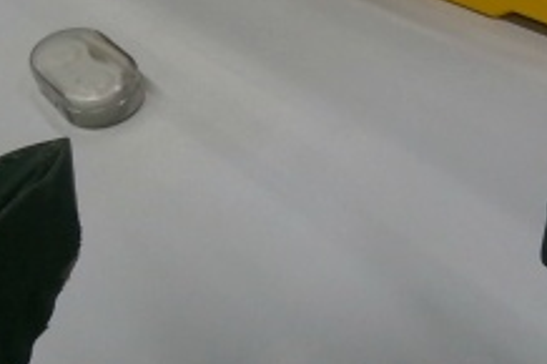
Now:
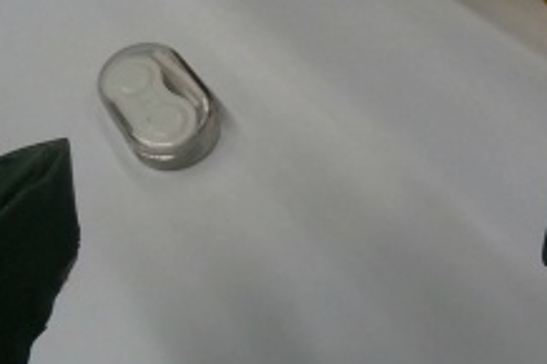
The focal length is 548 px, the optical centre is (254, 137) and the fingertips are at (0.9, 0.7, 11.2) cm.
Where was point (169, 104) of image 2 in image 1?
[96, 69]
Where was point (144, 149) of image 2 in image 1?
[73, 105]
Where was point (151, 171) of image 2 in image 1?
[80, 130]
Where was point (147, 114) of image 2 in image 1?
[76, 77]
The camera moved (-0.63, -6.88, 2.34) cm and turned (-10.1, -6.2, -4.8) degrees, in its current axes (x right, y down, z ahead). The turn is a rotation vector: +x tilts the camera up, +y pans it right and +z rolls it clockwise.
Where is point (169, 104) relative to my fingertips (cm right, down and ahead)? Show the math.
Same point in image 1: (96, 69)
Lens distortion: small
Without the rotation = (96, 69) rotated by (10.1, 6.2, 4.8) degrees = (164, -40)
Parallax in y = -40 - 104 = -144 px
Pixels from centre = -40 - 137 = -177 px
Depth = (focal length * move down - pixels from centre * move ahead) / parallax = (548 * (-6.88) - (-177) * 2.34) / (-144) = (-3770.24 - (-414.18)) / (-144) = -3356.06 / (-144) = 23.3 cm
Right of the camera = (x - centre x) * depth / focal length = (169 - 254) * 23.3 / 548 = -3.6 cm
Down from the camera = (y - centre y) * depth / focal length = (104 - 137) * 23.3 / 548 = -1.4 cm
From the fingertips = (right, down, depth) - fingertips = (-3.6, -1.4, 23.3) - (0.9, 0.7, 11.2) = (-4.5, -2.1, 12.1) cm
Would closing now pinch that exact spot? no
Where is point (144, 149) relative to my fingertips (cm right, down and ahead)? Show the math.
Same point in image 1: (73, 105)
Lens distortion: small
Without the rotation = (73, 105) rotated by (10.1, 6.2, 4.8) degrees = (140, -4)
Parallax in y = -4 - 149 = -153 px
Pixels from centre = -4 - 137 = -141 px
Depth = (focal length * move down - pixels from centre * move ahead) / parallax = (548 * (-6.88) - (-141) * 2.34) / (-153) = (-3770.24 - (-329.94)) / (-153) = -3440.3 / (-153) = 22.5 cm
Right of the camera = (x - centre x) * depth / focal length = (144 - 254) * 22.5 / 548 = -4.5 cm
Down from the camera = (y - centre y) * depth / focal length = (149 - 137) * 22.5 / 548 = 0.5 cm
From the fingertips = (right, down, depth) - fingertips = (-4.5, 0.5, 22.5) - (0.9, 0.7, 11.2) = (-5.4, -0.2, 11.3) cm
Would closing now pinch that exact spot? no
